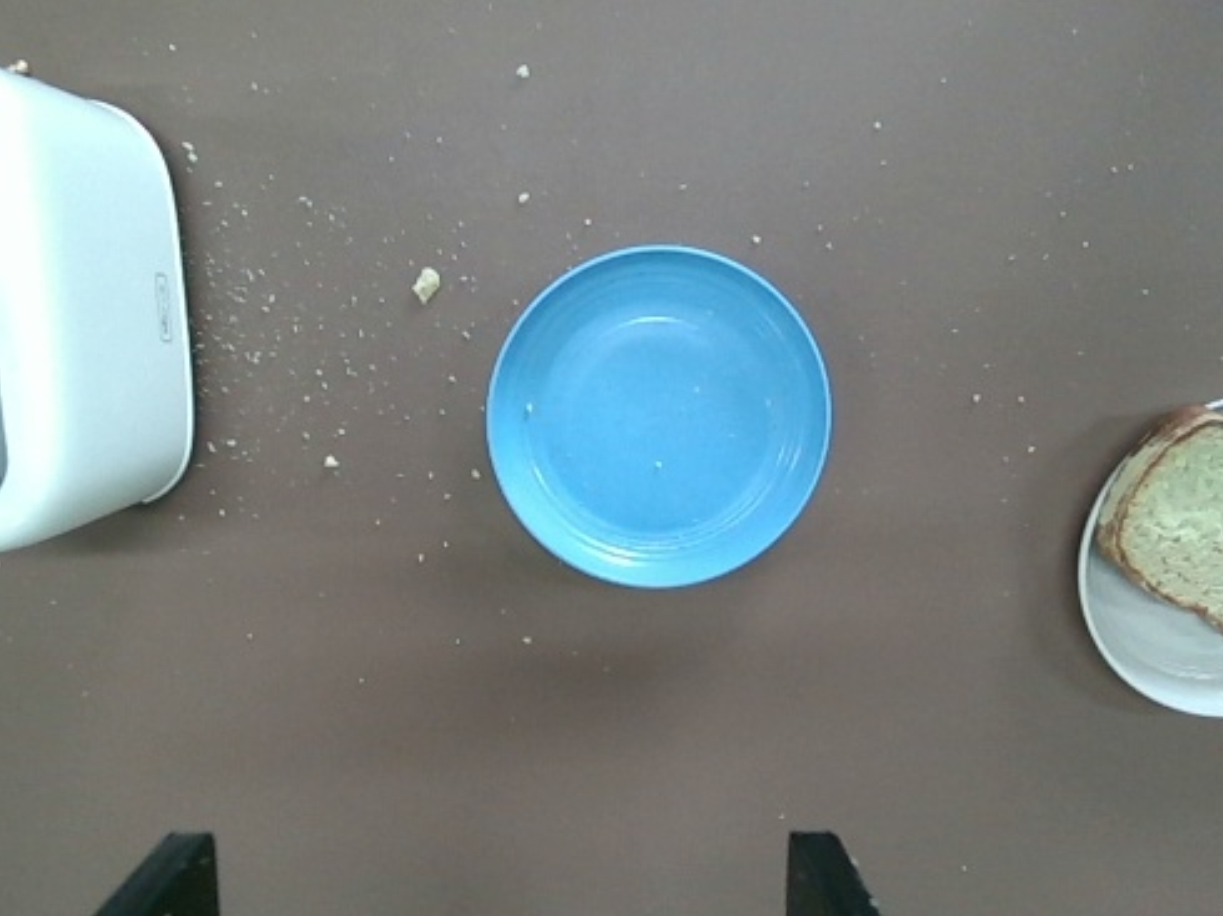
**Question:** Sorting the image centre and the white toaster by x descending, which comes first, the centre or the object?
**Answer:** the centre

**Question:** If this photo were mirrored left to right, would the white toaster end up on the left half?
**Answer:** no

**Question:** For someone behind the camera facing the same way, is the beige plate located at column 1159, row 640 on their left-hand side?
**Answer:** no

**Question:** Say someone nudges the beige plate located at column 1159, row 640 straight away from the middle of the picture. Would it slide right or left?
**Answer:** right

